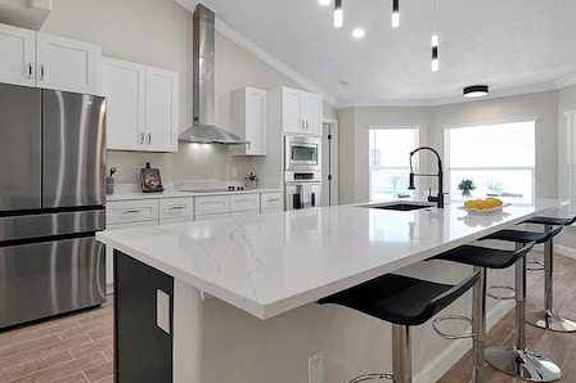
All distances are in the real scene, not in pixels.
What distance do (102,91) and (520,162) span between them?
5.89m

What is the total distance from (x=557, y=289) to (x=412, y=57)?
316cm

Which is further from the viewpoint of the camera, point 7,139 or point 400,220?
point 7,139

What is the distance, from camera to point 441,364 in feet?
7.13

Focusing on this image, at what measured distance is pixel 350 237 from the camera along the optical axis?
1.44 m

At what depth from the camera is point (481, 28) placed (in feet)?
13.0

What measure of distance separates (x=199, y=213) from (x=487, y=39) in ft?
12.5

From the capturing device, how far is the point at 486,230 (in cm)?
166

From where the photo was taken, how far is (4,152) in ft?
8.23

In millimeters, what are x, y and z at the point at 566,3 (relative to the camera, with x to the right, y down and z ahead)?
(2582, -1755, 3365)

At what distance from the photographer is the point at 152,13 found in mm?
4095

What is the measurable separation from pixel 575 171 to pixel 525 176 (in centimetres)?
68

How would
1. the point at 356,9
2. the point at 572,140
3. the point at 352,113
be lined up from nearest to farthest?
the point at 356,9
the point at 572,140
the point at 352,113

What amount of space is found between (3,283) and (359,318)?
258 cm

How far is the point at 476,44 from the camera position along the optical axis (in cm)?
426

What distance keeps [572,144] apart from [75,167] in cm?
607

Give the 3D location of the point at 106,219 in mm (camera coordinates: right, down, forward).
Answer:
(-1622, 243, 3144)

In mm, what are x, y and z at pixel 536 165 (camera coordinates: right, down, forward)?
(3715, -403, 5477)

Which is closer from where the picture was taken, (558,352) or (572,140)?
(558,352)

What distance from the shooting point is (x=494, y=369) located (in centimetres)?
226

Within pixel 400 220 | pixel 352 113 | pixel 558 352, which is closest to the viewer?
pixel 400 220

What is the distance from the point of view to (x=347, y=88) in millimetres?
6014

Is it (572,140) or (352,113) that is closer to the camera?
(572,140)
